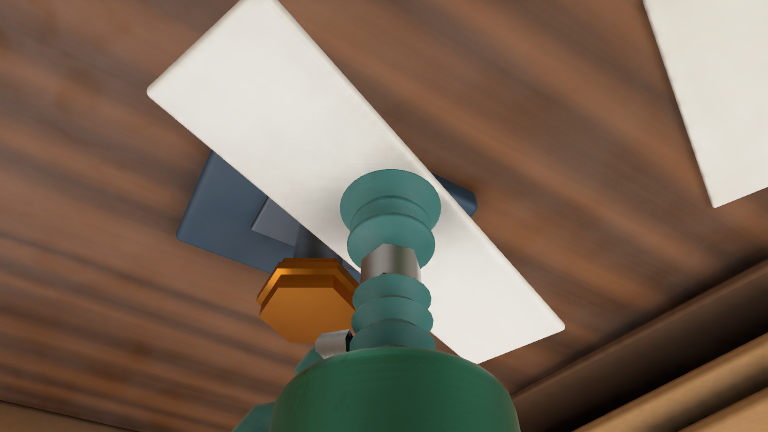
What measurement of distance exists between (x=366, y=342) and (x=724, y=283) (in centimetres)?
31.7

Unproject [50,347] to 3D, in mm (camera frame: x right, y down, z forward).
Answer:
(-258, 102, 386)

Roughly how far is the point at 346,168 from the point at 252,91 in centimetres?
2.7

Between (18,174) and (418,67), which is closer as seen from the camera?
(418,67)

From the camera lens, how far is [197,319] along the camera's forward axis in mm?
363

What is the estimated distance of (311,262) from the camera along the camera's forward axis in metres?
0.23

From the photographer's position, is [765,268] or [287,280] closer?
[287,280]

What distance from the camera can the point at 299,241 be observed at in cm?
25.9

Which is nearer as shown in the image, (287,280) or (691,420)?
(287,280)

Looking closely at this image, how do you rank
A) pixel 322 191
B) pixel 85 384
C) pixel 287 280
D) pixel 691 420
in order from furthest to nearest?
pixel 85 384
pixel 691 420
pixel 287 280
pixel 322 191

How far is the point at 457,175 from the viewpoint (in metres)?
0.28

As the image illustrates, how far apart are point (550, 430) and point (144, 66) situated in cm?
43.5

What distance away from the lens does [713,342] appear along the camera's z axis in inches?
13.86

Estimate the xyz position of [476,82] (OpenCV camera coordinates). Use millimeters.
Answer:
(44, -64, 240)

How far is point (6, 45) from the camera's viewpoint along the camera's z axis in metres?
0.23

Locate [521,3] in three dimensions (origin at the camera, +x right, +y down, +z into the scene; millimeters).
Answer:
(59, -92, 215)

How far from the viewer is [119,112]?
9.86 inches

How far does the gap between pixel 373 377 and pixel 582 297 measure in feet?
1.03

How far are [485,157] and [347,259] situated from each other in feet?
0.51

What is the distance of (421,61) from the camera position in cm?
23.3

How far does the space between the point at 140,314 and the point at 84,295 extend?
0.04 m

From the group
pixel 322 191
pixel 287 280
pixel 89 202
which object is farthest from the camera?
pixel 89 202

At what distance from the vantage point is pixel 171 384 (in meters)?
0.42
